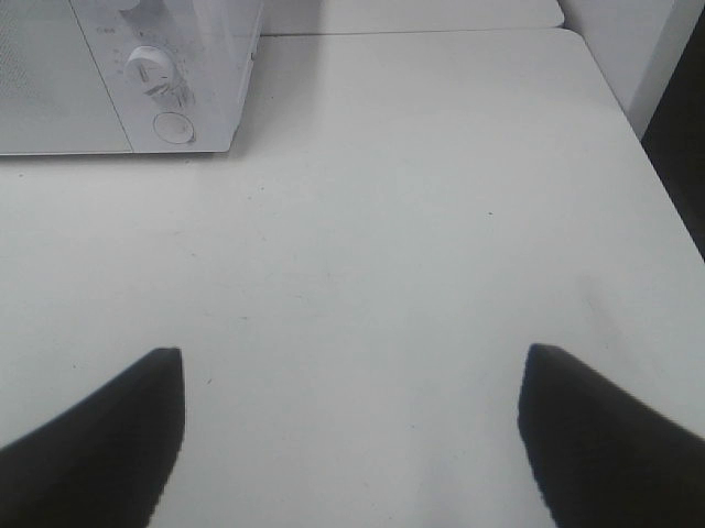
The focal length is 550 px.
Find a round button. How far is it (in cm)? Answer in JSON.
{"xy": [172, 127], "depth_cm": 50.1}
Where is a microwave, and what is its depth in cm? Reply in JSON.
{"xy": [104, 76], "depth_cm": 46.3}
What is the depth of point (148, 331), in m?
0.416
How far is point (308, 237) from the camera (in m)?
0.472
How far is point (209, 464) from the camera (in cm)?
35.1
